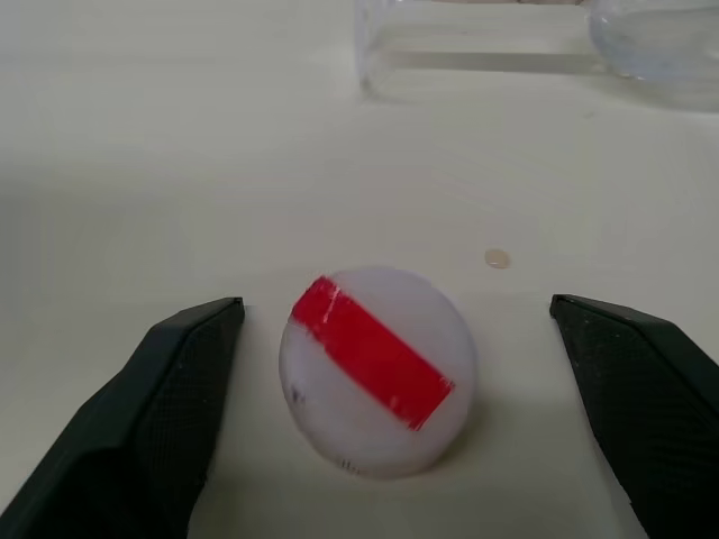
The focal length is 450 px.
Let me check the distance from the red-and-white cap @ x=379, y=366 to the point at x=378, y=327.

0.8 centimeters.

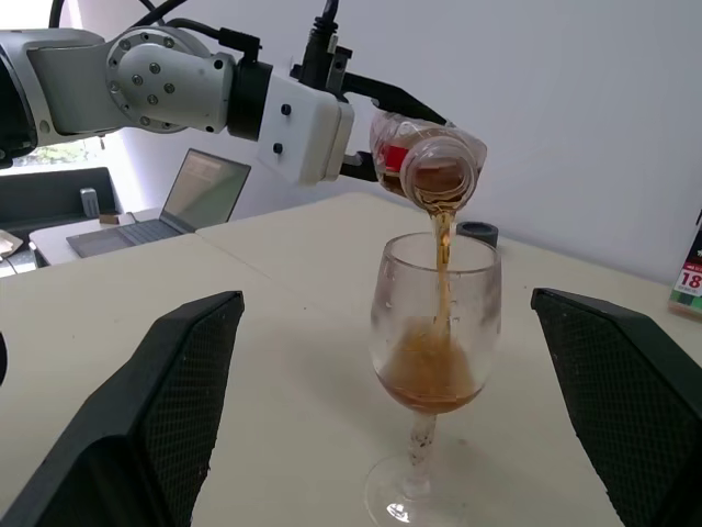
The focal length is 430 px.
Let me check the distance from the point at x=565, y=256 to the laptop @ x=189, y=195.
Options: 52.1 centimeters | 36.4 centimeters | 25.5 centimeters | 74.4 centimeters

74.4 centimeters

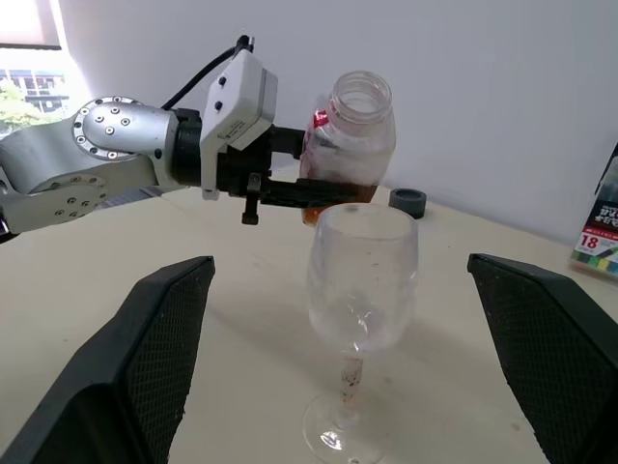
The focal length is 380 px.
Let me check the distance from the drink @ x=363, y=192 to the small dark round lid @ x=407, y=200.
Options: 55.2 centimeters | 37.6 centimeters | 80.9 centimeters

37.6 centimeters

